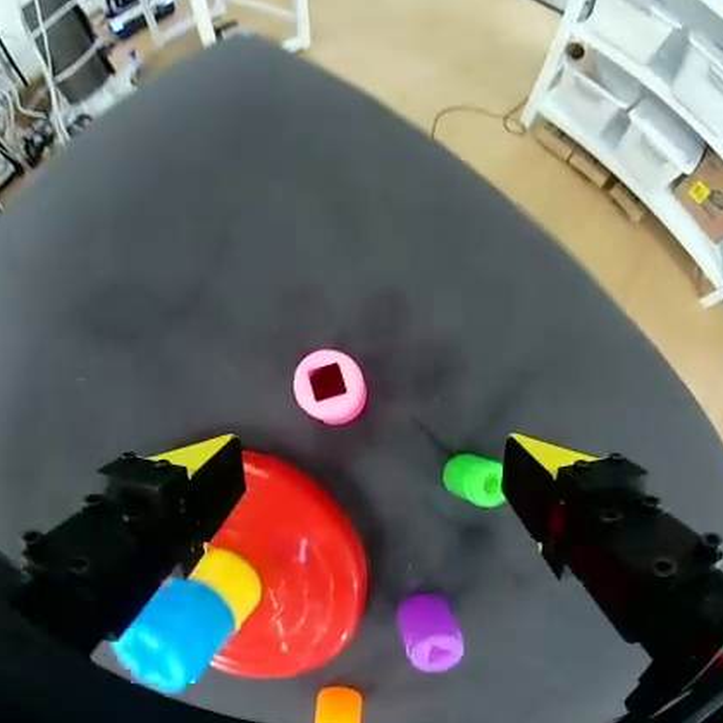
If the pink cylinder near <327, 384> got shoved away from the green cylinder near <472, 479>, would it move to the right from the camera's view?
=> no
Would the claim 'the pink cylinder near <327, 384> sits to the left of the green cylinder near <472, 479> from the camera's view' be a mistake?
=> no
